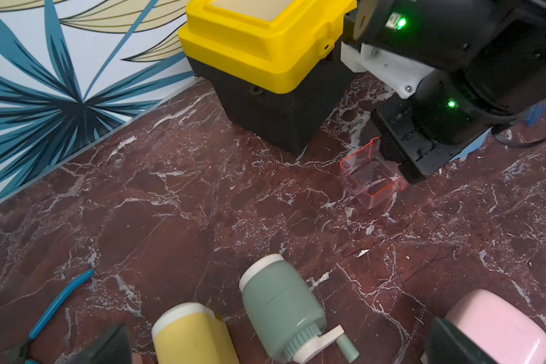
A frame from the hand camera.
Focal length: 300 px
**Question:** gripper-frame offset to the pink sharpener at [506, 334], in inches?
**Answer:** 6.4 right, 4.5 down, 3.1 forward

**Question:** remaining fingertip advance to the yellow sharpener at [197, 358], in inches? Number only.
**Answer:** 3.4

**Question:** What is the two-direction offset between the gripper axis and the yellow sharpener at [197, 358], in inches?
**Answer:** 2.6 left, 6.0 down

